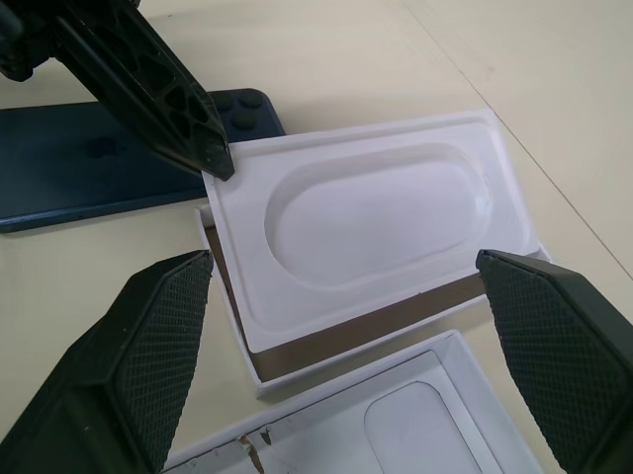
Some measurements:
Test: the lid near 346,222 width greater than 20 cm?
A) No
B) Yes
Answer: A) No
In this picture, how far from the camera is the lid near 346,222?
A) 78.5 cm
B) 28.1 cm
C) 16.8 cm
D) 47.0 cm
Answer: C) 16.8 cm
